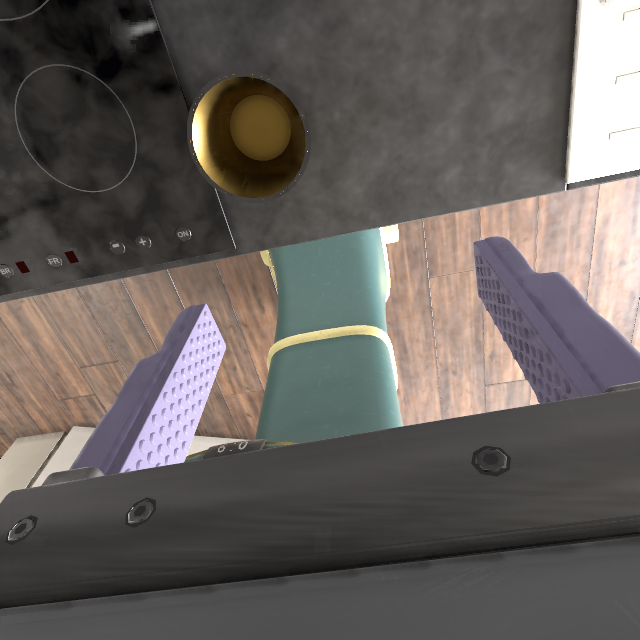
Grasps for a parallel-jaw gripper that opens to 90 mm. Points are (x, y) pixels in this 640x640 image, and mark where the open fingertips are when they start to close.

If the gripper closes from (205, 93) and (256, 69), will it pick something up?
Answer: No

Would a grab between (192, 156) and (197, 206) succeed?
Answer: No

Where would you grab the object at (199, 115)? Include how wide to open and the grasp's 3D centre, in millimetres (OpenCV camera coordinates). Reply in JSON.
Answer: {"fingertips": [[225, 48], [234, 113]], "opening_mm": 60, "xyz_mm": [-94, -249, 458]}

